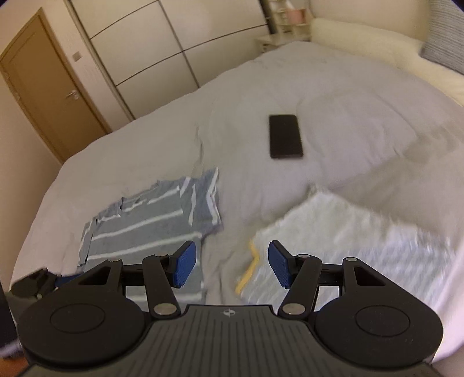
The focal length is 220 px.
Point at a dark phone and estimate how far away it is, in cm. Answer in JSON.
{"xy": [284, 131], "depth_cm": 53.0}
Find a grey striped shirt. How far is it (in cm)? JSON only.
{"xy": [153, 221], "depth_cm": 57.8}
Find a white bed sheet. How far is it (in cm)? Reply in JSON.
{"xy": [360, 110], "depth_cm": 49.7}
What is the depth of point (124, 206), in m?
0.68
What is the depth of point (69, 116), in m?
1.83
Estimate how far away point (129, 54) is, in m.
1.66
